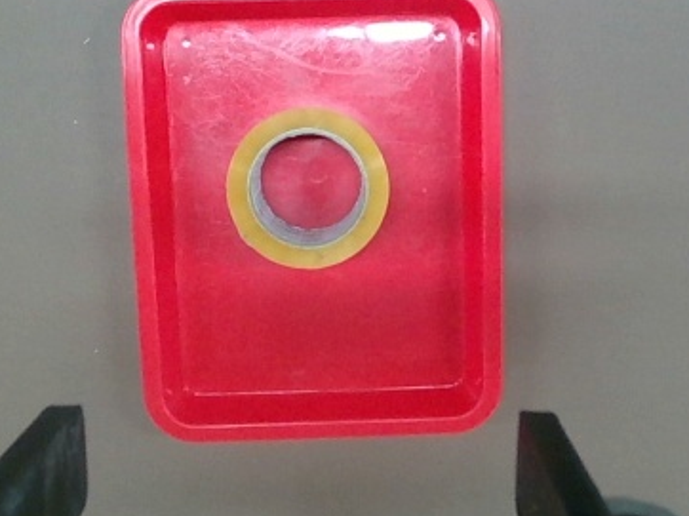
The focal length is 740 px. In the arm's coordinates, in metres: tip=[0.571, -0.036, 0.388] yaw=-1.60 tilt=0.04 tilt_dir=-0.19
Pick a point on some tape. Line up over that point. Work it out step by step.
Tape: pixel (299, 248)
Going straight down, the gripper lands at: (334, 201)
Gap right in the picture ≈ -0.023 m
Gap up in the picture ≈ -0.025 m
Picture right, in the arm's axes = (cos(yaw), sin(yaw)) = (cos(-1.60), sin(-1.60)) = (-0.029, -1.000)
Picture up, in the arm's axes = (-sin(yaw), cos(yaw)) = (1.000, -0.029)
Move = gap right · picture right + gap up · picture up = -0.023 · (-0.029, -1.000) + (-0.025) · (1.000, -0.029) = (-0.024, 0.024) m
Goal = tip + move = (0.571, -0.036) + (-0.024, 0.024) = (0.547, -0.012) m
Distance to move = √((-0.024)² + 0.024²) = 0.034 m
Lined up to begin with (within 0.02 m)? 0.034 ≥ 0.02, so no
